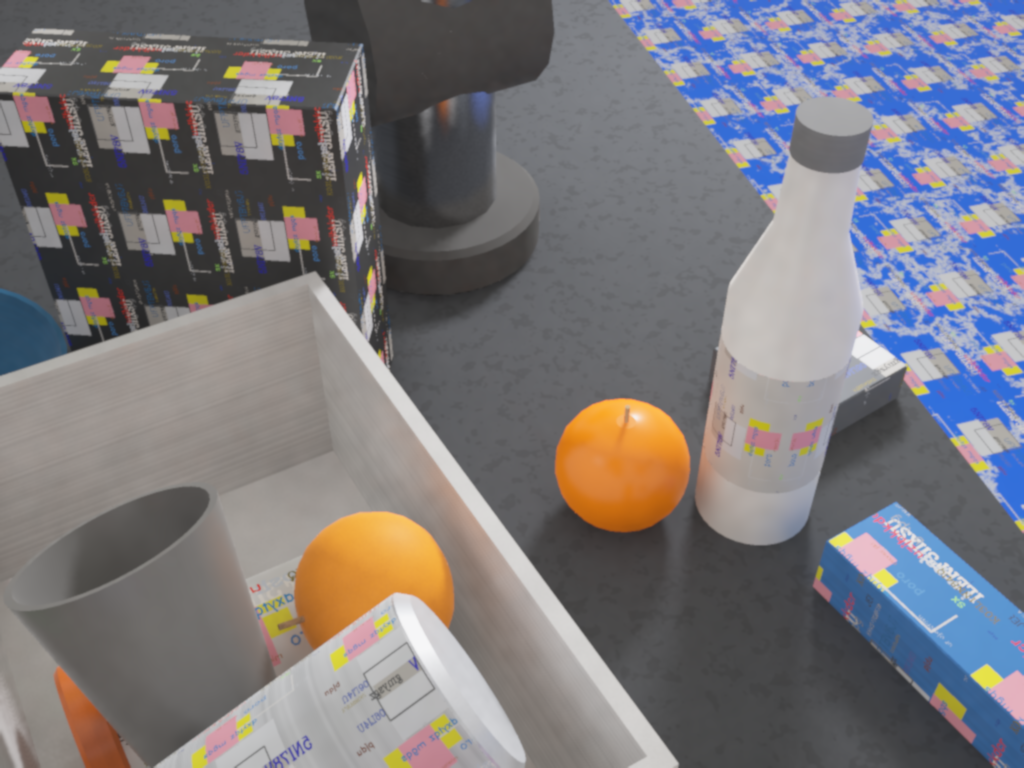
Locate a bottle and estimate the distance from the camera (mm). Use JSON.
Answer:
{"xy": [787, 338], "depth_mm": 500}

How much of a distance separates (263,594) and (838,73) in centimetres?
258.3

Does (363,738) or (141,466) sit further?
(141,466)

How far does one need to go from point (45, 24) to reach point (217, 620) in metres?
0.794

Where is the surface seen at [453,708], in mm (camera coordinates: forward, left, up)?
(350, 18, -98)

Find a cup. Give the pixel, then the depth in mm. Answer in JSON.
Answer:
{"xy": [150, 619], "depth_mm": 383}

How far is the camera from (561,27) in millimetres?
1011

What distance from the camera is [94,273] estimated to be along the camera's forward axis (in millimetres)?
592

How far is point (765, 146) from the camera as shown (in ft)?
8.304

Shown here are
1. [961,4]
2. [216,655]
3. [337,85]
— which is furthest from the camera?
[961,4]

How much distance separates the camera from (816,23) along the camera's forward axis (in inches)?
116.34

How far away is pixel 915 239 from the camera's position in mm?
2283

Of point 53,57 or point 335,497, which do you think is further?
point 335,497

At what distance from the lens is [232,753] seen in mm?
361

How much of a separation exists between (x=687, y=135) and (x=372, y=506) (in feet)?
1.410

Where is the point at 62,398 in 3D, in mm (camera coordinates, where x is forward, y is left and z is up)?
(526, 204, -7)

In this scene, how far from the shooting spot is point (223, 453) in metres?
0.597

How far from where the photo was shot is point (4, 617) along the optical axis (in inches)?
21.98

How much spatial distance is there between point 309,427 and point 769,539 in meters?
0.247
